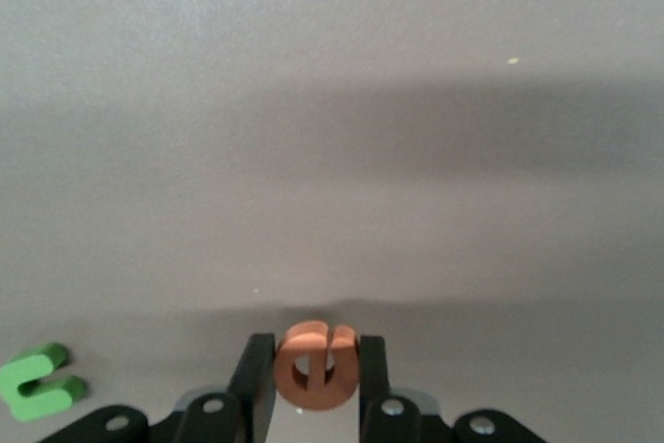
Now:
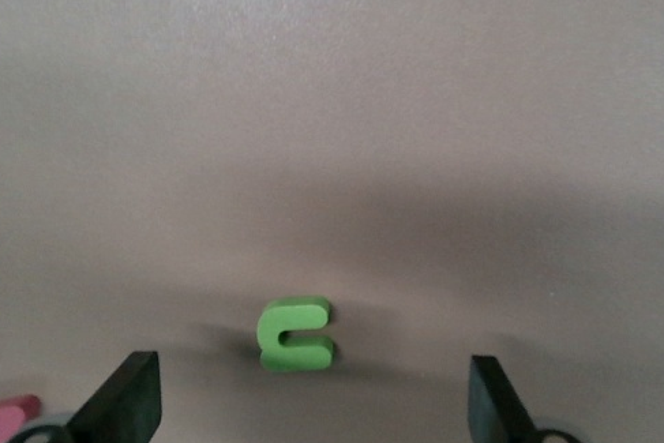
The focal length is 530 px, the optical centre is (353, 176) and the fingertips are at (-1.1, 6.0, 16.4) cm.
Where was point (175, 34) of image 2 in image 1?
out of view
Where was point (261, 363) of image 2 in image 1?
[12, 415]
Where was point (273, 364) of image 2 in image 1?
[23, 414]
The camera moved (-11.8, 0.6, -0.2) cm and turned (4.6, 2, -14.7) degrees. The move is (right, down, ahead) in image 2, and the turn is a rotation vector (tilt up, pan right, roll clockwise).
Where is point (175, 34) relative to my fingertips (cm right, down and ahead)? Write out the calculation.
Same point in image 1: out of view, so can't triangulate
Depth by eye ≈ 16.8 cm
Right of the camera = (x − centre x) × depth ÷ focal length = (175 − 353) × 16.8 ÷ 530 = -5.6 cm
Down from the camera = (y − centre y) × depth ÷ focal length = (34 − 176) × 16.8 ÷ 530 = -4.5 cm
From the fingertips = (right, down, depth) − fingertips = (-5.6, -4.5, 16.8) − (-1.1, 6.0, 16.4) = (-4.5, -10.5, 0.4) cm
Between the fingers? no
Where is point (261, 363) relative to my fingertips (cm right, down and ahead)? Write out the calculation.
Same point in image 1: (12, 415)
Lens distortion: small
Corrected for the turn = (12, 415) rotated by (-4.6, -2, 14.7) degrees = (-86, 370)
Disparity in x = -86 − 261 = -347 px
Pixels from centre = -86 − 353 = -439 px
Depth = (focal length × move right − pixels from centre × move ahead) ÷ disparity = (530 × (-11.8) − (-439) × (-0.2)) ÷ (-347) = (-6254 − 87.8) ÷ (-347) = -6341.8 ÷ (-347) = 18.3 cm
Right of the camera = (x − centre x) × depth ÷ focal length = (261 − 353) × 18.3 ÷ 530 = -3.2 cm
Down from the camera = (y − centre y) × depth ÷ focal length = (363 − 176) × 18.3 ÷ 530 = 6.5 cm
From the fingertips = (right, down, depth) − fingertips = (-3.2, 6.5, 18.3) − (-1.1, 6.0, 16.4) = (-2.1, 0.5, 1.9) cm
Between the fingers? no
